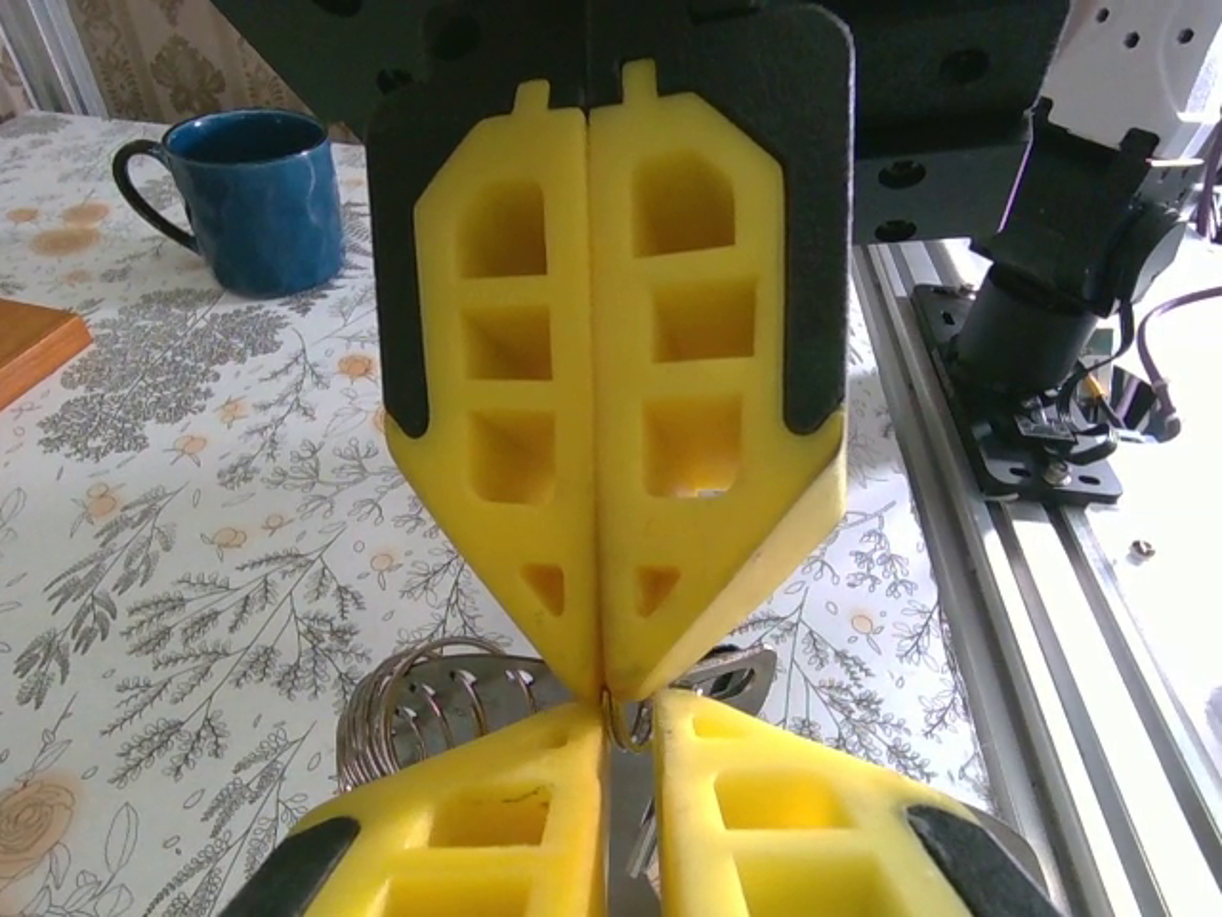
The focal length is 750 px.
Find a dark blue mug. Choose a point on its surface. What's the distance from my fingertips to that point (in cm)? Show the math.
Where the fingertips would meet: pixel (631, 732), depth ≈ 9.4 cm
Dark blue mug: pixel (252, 170), depth ≈ 39.4 cm
Ahead = object depth - fingertip depth = 39.4 - 9.4 = 30.0 cm
Right of the fingertips ≈ -19.7 cm
Down from the fingertips ≈ -18.9 cm
Total distance = √(ahead² + right² + down²) = √(30.0² + (-19.7)² + (-18.9)²) = 40.6 cm
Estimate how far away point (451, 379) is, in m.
0.083
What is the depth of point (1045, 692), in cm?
29.0
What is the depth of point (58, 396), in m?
0.374
